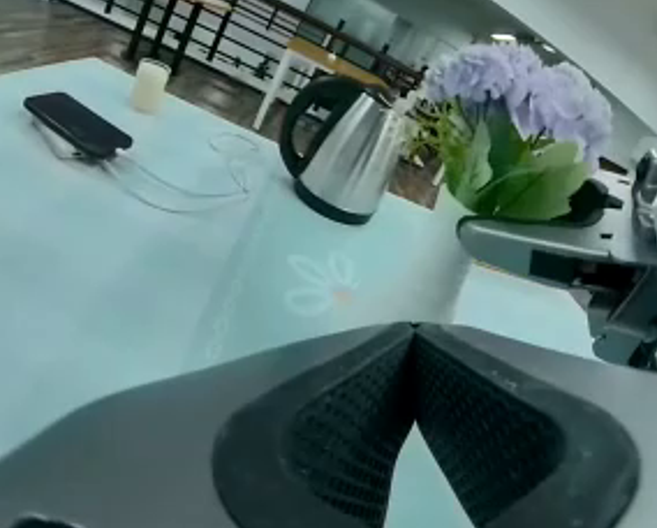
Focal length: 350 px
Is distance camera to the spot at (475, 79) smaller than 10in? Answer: yes
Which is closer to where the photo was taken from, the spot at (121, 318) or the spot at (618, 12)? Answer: the spot at (121, 318)
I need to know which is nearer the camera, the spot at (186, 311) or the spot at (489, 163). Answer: the spot at (489, 163)
